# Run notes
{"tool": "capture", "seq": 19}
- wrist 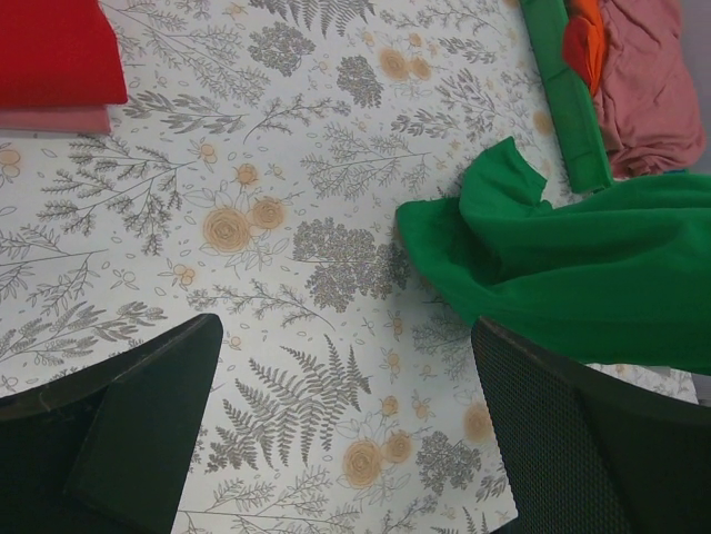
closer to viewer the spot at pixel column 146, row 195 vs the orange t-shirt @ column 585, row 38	spot at pixel column 146, row 195
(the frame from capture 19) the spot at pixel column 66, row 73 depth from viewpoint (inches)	11.1
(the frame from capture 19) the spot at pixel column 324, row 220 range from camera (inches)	16.4
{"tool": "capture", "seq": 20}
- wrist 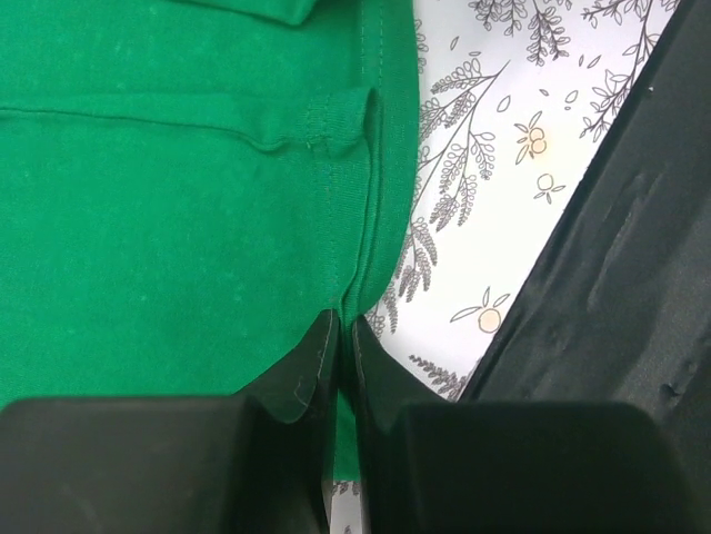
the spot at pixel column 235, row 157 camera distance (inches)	5.9
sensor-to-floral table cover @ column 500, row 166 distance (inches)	6.0
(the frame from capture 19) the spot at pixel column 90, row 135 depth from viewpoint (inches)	12.9
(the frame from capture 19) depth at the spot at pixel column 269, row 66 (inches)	16.4
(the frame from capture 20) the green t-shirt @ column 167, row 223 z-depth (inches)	6.0
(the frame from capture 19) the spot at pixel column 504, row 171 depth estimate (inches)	21.2
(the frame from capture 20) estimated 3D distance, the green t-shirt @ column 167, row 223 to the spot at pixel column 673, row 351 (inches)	7.2
